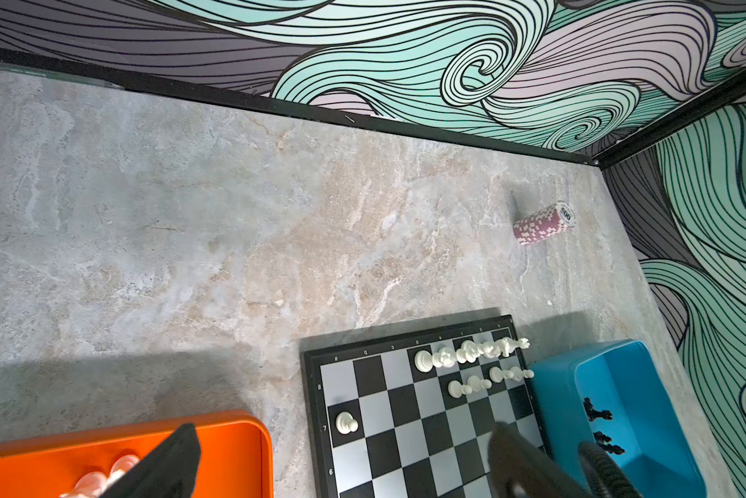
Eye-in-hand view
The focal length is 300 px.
Considering the orange tray at pixel (4, 483) and the white pawn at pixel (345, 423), which is closer to the gripper's fingertip position?
Answer: white pawn
In a straight line, is the board at pixel (407, 470) more than 100 millimeters from where the gripper's fingertips are? True or false?
Answer: true
